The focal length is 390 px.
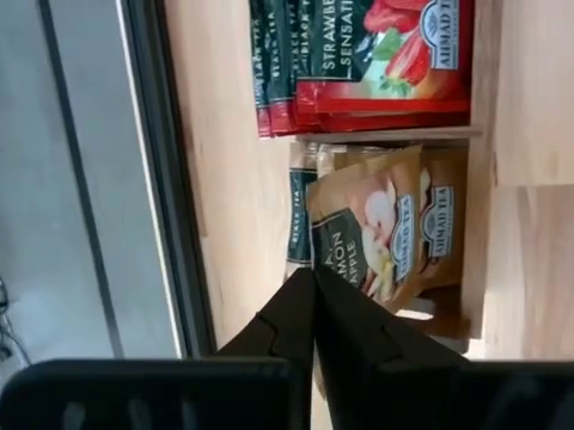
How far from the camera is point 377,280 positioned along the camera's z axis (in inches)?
5.13

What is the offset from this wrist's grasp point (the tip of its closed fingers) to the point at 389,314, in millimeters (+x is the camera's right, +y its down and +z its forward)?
(12, -1, -34)

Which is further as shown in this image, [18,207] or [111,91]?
[18,207]

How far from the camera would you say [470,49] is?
0.150m

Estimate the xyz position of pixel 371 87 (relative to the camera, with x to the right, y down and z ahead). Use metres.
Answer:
(0.031, -0.048, 0.146)

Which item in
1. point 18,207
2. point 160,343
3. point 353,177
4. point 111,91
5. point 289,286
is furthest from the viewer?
point 18,207

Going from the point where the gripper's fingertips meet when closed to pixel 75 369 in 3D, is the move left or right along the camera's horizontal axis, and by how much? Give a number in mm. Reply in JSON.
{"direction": "left", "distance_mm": 28}

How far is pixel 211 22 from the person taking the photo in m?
0.236

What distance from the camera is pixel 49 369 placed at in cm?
3.5

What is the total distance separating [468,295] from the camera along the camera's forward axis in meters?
0.154

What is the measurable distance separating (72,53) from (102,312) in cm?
117.7

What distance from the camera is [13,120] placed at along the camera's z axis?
6.098 feet

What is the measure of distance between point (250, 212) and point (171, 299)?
9.7 cm

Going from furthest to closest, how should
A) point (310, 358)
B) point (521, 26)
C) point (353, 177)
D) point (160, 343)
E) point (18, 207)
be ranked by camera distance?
point (18, 207) → point (160, 343) → point (521, 26) → point (353, 177) → point (310, 358)

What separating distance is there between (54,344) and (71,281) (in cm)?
48.2

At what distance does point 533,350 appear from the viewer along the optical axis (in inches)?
7.46

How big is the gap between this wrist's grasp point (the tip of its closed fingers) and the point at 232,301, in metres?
0.180

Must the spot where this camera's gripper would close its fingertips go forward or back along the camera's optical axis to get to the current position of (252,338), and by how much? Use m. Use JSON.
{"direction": "back", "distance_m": 0.044}

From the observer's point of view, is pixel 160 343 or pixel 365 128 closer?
pixel 365 128

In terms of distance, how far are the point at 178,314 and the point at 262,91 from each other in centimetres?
19.7

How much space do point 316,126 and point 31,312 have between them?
254.7cm

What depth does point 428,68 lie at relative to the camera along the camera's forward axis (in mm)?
148

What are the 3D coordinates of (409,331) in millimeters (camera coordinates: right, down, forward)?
(22, 21, 68)

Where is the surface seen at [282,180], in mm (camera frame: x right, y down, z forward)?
(-3, -21, 236)

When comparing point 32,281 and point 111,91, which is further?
point 32,281

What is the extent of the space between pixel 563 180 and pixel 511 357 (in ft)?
0.299

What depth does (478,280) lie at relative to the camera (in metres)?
0.152
